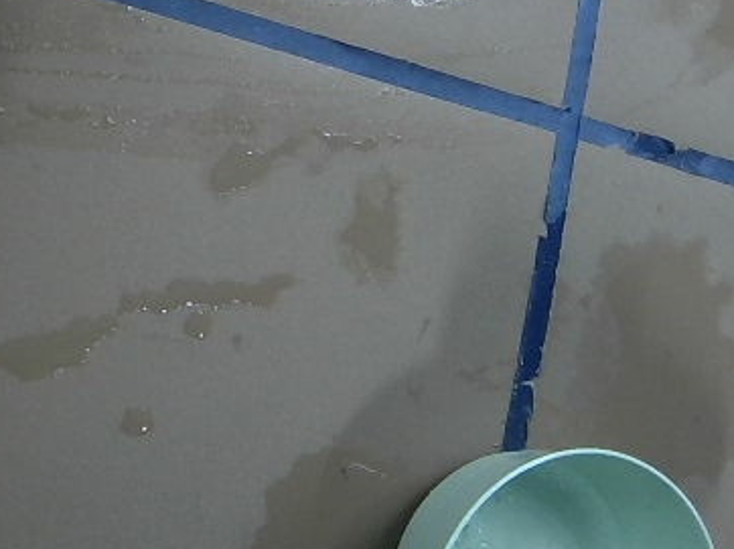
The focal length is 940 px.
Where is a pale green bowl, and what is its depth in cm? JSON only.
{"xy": [570, 535], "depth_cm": 35.2}
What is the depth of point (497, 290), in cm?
35.8
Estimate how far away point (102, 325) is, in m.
0.313
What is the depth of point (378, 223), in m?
0.345
